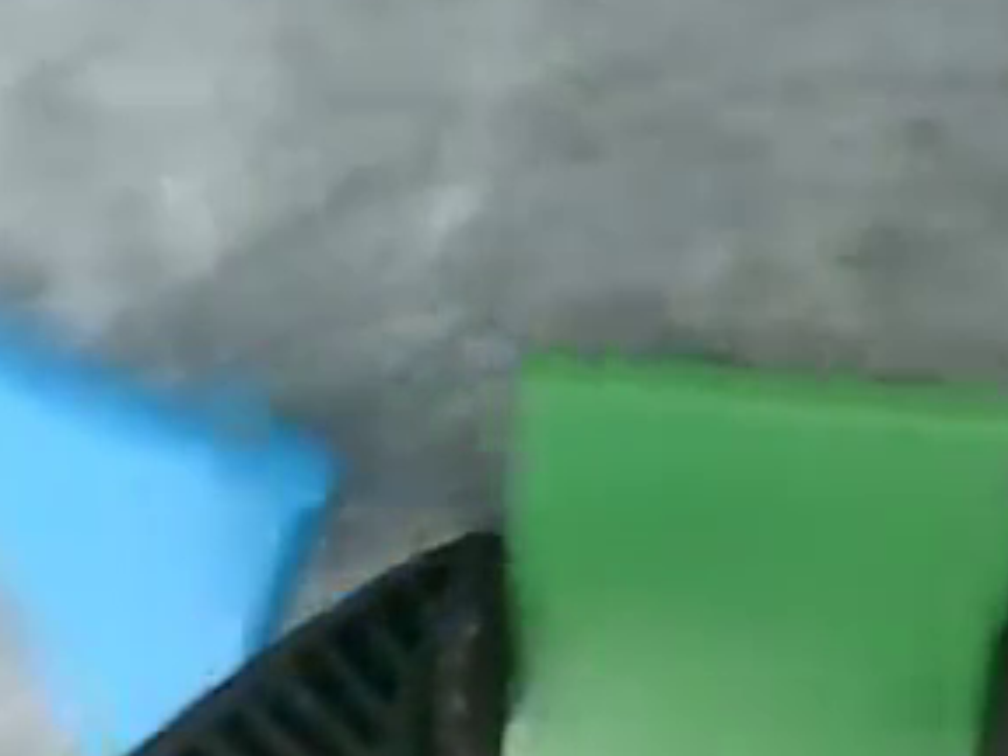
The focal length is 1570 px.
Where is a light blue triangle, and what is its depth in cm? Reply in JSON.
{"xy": [134, 523], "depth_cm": 11.3}
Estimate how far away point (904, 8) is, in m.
0.11
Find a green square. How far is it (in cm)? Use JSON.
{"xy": [764, 565], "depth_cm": 11.2}
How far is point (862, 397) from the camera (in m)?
0.11
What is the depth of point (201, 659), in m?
0.12
